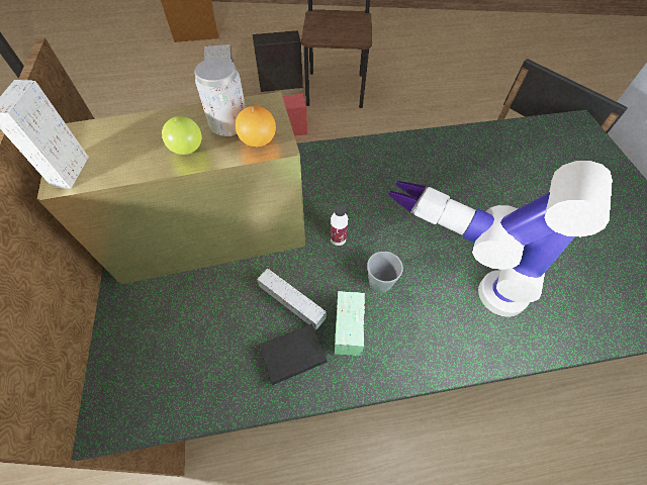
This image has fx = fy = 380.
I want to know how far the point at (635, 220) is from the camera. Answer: The point at (635, 220) sits about 1161 mm away.
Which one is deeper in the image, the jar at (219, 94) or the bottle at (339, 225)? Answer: The bottle is the farther one.
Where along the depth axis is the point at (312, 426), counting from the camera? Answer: Roughly 1565 mm.
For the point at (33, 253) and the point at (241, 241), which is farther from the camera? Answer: That's the point at (241, 241).
